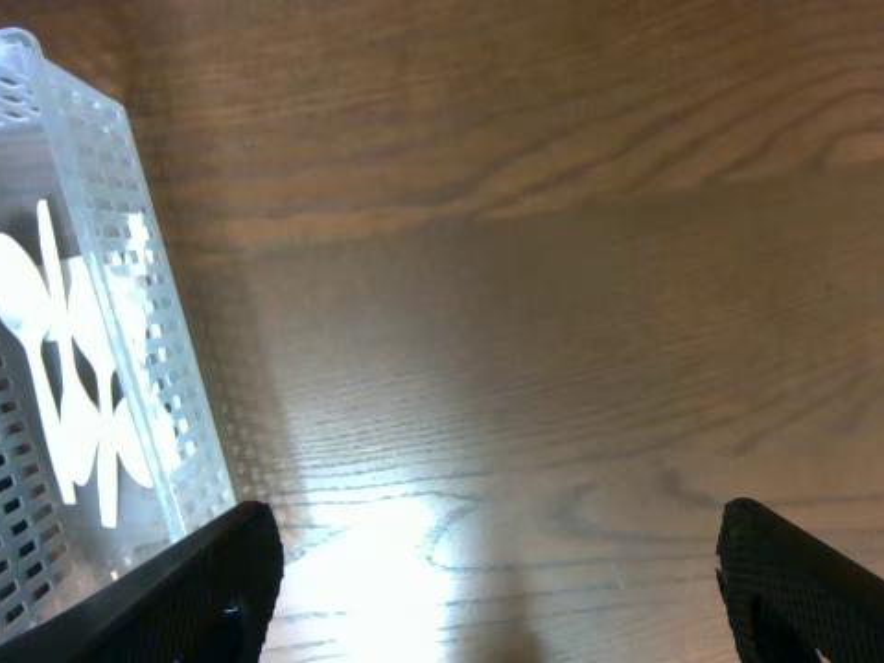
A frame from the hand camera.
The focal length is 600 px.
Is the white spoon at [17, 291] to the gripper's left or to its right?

My answer: left.

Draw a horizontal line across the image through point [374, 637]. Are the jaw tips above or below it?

The jaw tips appear above point [374, 637] in the image.

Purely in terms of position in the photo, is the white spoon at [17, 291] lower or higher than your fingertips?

The white spoon at [17, 291] is higher in the photo.

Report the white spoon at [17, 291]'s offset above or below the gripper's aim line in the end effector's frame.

It's 5.1 cm down in the gripper's frame.

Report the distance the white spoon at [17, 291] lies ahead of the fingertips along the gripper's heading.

24.4 cm.

